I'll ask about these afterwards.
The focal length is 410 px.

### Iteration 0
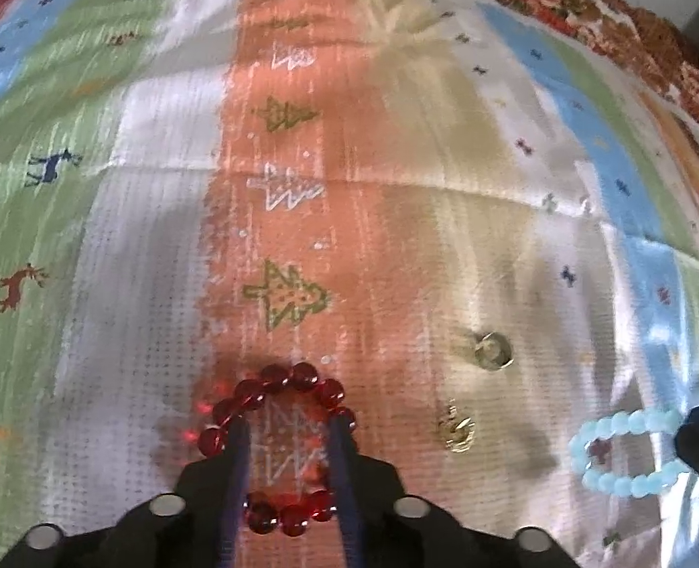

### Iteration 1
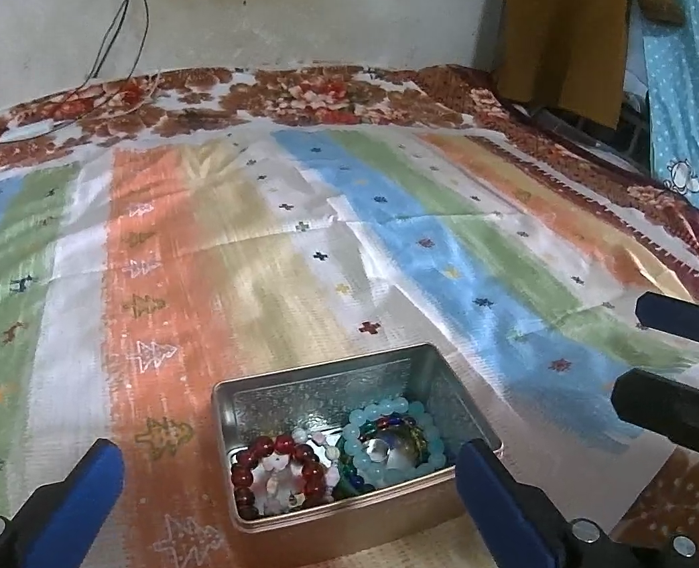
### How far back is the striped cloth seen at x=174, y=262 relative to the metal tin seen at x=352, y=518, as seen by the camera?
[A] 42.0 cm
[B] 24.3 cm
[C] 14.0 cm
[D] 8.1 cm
[B] 24.3 cm

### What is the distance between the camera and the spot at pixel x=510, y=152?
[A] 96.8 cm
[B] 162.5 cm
[A] 96.8 cm

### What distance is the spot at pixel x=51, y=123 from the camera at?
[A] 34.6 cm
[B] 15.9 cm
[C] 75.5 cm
[C] 75.5 cm

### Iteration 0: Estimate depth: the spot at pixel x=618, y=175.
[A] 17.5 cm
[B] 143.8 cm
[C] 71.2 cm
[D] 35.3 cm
[D] 35.3 cm

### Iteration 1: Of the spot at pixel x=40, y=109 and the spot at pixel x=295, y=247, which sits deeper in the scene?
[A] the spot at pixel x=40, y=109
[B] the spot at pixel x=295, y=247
[A] the spot at pixel x=40, y=109

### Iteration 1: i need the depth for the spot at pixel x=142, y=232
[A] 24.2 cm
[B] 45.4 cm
[B] 45.4 cm

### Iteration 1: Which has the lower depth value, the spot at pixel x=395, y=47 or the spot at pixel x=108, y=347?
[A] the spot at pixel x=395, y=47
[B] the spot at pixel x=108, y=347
[B] the spot at pixel x=108, y=347

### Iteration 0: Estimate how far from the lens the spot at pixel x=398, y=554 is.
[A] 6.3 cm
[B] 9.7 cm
[A] 6.3 cm

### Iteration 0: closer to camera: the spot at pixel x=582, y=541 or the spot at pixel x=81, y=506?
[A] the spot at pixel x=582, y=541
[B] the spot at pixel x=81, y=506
[B] the spot at pixel x=81, y=506

